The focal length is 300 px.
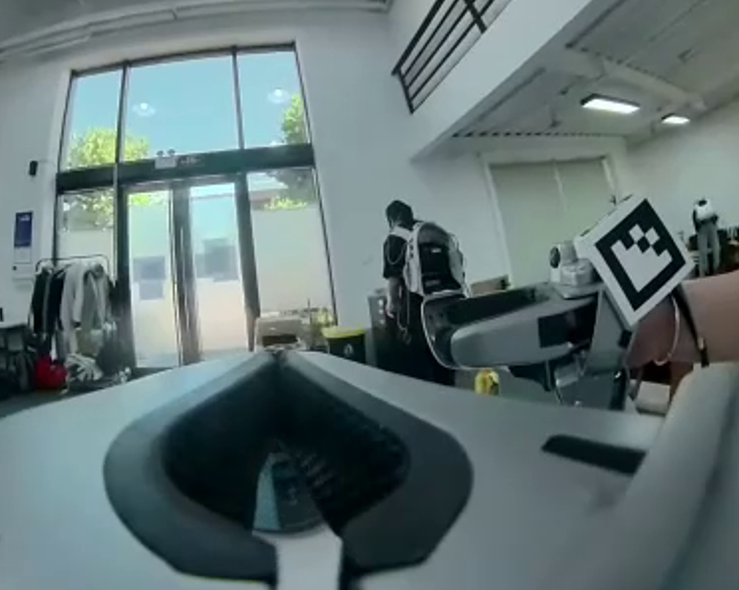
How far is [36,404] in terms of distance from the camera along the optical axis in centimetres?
220.5

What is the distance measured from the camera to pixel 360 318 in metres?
4.361

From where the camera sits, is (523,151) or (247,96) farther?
(523,151)

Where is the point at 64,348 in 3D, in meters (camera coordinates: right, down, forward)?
(-3.865, 1.035, 2.790)

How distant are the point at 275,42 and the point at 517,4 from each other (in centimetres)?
397.0

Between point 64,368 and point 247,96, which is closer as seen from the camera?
point 64,368

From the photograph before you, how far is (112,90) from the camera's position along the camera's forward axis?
9.647 feet

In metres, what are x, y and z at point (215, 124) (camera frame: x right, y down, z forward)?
(-2.280, -2.575, 3.642)

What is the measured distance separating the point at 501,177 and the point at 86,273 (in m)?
6.529

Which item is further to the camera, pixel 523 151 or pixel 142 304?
pixel 523 151

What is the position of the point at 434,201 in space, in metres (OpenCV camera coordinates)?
(1.051, -1.409, 4.673)

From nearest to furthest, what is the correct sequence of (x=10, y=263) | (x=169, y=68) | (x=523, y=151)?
(x=10, y=263) < (x=169, y=68) < (x=523, y=151)

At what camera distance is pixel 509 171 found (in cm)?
517.1

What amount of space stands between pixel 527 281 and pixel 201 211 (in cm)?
539.0

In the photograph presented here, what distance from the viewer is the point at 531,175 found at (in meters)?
5.351

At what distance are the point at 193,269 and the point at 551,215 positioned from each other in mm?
6234

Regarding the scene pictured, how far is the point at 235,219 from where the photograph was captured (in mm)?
3806

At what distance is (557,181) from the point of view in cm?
558.8

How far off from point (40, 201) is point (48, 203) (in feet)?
0.419

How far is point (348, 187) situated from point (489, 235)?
2494mm

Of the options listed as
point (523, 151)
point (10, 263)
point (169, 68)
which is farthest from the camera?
point (523, 151)

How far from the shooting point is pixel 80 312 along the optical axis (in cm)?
257.1

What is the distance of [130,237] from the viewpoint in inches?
129.28
